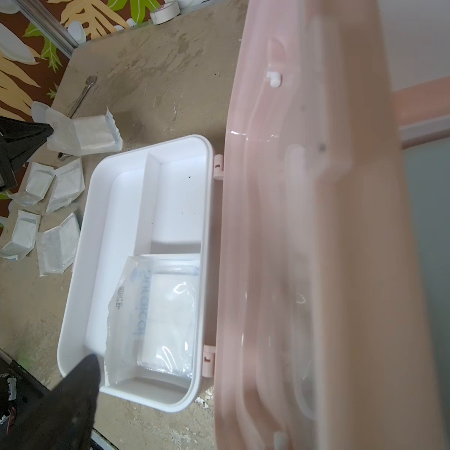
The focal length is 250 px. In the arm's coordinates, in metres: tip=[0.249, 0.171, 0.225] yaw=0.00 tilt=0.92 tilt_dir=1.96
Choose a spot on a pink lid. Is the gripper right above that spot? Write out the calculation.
Pink lid: at (324, 375)
Going straight down, the gripper lands at: (263, 350)
Gap right in the picture ≈ 0.043 m
Gap up in the picture ≈ 0.004 m
Picture right, in the arm's axes = (cos(yaw), sin(yaw)) = (cos(0.00), sin(0.00)) = (1.000, 0.000)
Picture up, in the arm's axes = (-sin(yaw), cos(yaw)) = (0.000, 1.000)
Move = gap right * picture right + gap up * picture up = 0.043 * (1.000, 0.000) + 0.004 * (0.000, 1.000) = (0.043, 0.004) m
New position = tip + move = (0.249, 0.171) + (0.043, 0.004) = (0.292, 0.175) m
Distance to move = sqrt(0.043^2 + 0.004^2) = 0.043 m
Lined up (within 0.02 m)? 0.043 >= 0.02, so no
